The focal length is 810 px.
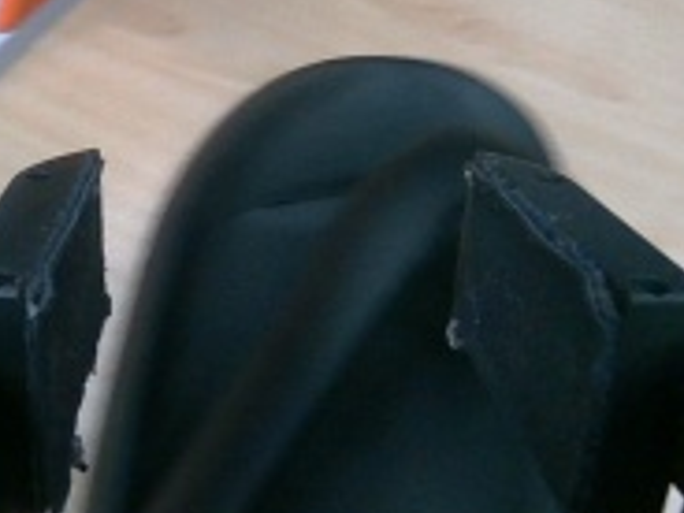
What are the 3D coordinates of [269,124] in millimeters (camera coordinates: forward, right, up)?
(246, -23, 41)

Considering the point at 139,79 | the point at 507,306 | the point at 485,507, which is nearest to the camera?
the point at 507,306

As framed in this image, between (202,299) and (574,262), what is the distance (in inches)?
5.76

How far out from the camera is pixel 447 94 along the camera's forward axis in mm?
272

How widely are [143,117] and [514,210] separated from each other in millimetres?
180

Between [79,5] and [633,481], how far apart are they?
0.25 metres

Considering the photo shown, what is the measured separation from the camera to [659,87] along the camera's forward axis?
0.31 metres

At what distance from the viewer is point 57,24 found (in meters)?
0.26

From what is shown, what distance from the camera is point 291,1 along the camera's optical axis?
29.2cm

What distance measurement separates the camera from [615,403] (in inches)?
3.14

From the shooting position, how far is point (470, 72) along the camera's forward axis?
29.0 centimetres

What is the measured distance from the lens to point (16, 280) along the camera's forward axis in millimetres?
71

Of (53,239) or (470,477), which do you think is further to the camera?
(470,477)

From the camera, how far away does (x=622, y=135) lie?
29.2cm

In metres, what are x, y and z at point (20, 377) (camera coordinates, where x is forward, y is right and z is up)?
(0.072, -0.030, -0.011)

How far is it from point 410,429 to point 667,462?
13.1cm

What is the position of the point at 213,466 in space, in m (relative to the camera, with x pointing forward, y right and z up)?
(0.193, -0.031, -0.049)

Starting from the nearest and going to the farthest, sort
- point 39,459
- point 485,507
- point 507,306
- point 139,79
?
1. point 39,459
2. point 507,306
3. point 485,507
4. point 139,79

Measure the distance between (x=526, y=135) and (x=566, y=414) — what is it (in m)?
0.20

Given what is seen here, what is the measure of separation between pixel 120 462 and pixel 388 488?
6.4 cm

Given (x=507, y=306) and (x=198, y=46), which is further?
(x=198, y=46)

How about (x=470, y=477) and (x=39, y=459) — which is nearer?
(x=39, y=459)

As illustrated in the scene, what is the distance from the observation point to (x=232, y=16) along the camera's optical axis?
0.924 ft
